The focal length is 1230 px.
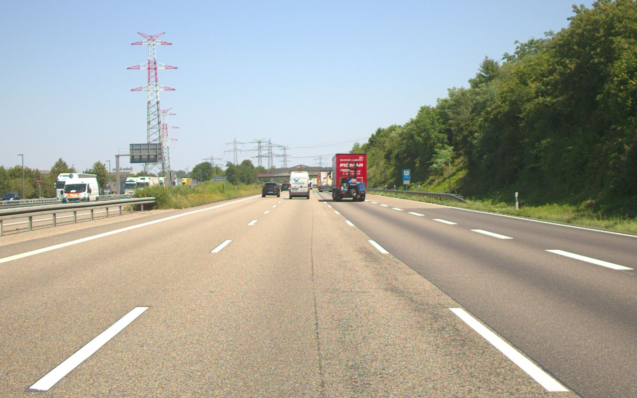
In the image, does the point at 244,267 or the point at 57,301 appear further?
the point at 244,267

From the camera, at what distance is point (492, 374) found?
1011 centimetres

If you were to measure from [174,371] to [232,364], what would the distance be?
0.57 meters

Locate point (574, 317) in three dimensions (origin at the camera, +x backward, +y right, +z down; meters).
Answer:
(-14.37, 2.98, 1.37)

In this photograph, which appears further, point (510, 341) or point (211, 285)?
point (211, 285)

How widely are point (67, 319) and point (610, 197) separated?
45758mm

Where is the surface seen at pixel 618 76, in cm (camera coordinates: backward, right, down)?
(-6140, 1500, -611)

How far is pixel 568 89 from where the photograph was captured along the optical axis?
213 feet

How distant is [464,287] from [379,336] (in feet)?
20.0

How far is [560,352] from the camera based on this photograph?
11384 millimetres

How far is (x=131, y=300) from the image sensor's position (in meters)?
16.3

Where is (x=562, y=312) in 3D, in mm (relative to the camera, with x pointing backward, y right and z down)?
(-14937, 2959, 1366)

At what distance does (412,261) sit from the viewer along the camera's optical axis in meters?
24.6

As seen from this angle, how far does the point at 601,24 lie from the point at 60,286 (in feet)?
165

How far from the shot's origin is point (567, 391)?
9273mm

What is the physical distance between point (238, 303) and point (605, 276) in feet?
24.7

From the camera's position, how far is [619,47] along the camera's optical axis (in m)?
62.3

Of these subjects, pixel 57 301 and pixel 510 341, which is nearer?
pixel 510 341

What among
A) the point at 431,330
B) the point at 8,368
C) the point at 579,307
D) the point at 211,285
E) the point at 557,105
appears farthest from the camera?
the point at 557,105

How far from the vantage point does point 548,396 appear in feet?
29.8

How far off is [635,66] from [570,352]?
1897 inches

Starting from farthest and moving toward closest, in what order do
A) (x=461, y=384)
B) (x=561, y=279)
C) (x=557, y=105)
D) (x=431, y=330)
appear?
(x=557, y=105) > (x=561, y=279) > (x=431, y=330) > (x=461, y=384)

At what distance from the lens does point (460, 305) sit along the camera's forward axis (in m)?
15.6
